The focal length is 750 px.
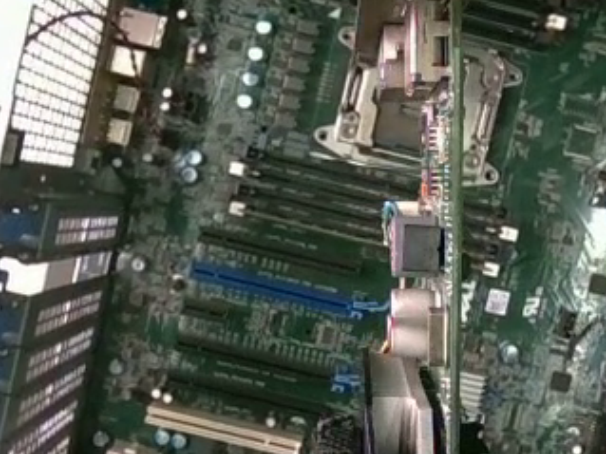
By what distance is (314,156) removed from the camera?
41.0 centimetres

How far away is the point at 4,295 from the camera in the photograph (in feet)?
1.034

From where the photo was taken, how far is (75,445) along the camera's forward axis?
1.389 feet

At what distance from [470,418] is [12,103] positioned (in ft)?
0.920

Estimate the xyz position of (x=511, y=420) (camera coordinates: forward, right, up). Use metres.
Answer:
(0.409, 0.117, -0.108)

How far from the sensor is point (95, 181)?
39.6 cm

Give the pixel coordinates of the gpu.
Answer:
(437,245)

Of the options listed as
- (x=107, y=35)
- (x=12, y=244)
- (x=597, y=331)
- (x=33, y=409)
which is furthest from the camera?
(x=597, y=331)

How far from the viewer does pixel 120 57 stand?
1.272 ft

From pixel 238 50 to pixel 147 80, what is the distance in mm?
52

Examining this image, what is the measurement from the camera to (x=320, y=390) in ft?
1.362

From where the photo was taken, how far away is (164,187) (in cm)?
41.8

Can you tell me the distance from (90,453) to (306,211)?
18.1 centimetres

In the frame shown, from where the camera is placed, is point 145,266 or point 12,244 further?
point 145,266

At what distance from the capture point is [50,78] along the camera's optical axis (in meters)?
0.333

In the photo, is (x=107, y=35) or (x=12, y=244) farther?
(x=107, y=35)

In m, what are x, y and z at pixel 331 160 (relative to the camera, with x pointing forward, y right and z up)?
(0.409, 0.016, 0.036)

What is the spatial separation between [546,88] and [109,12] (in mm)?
232
